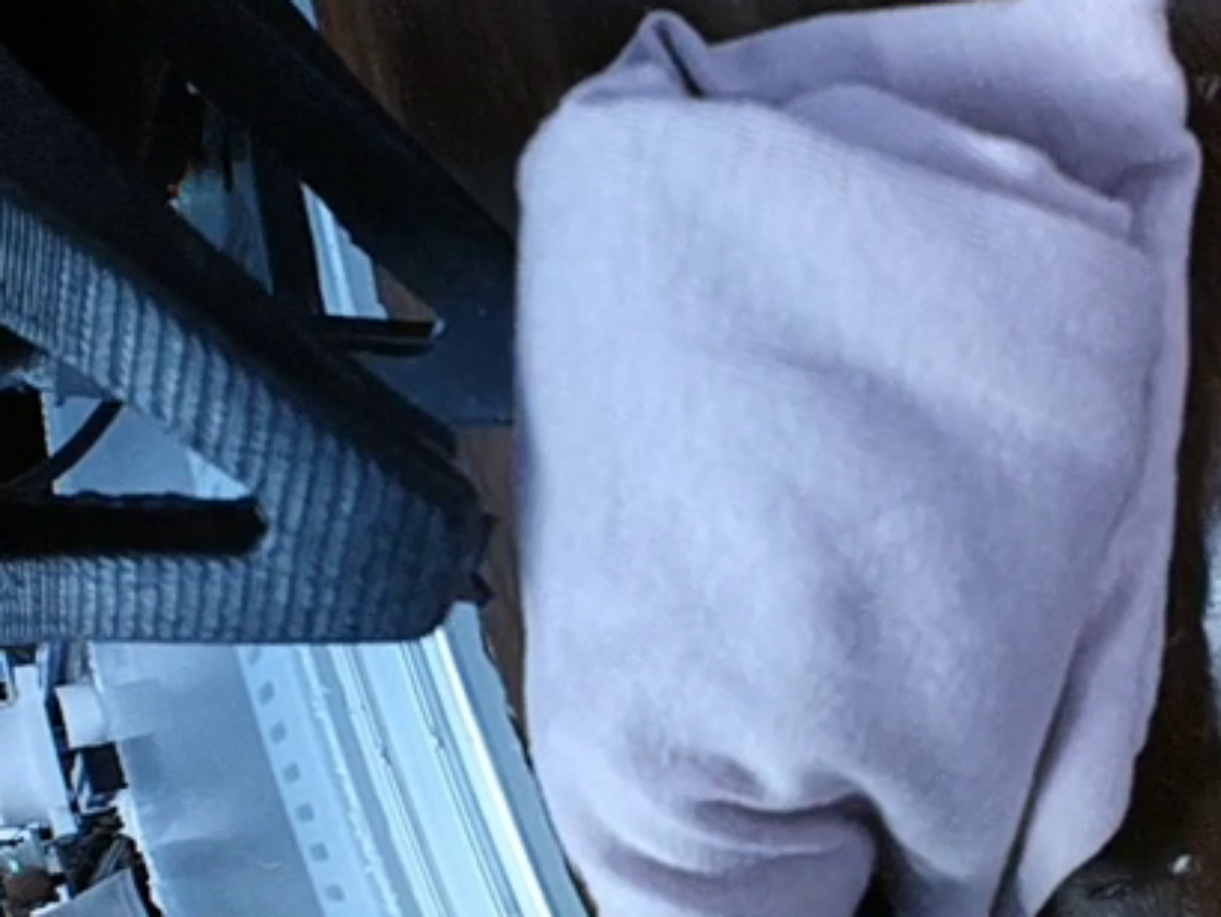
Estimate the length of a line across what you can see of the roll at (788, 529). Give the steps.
Real size ≈ 5.0 cm
Endpoints: (522, 529), (1171, 529)
Apparent size = 1171 − 522 = 649 px
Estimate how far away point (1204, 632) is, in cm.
7.4
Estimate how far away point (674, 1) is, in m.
0.113
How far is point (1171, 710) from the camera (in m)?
0.077
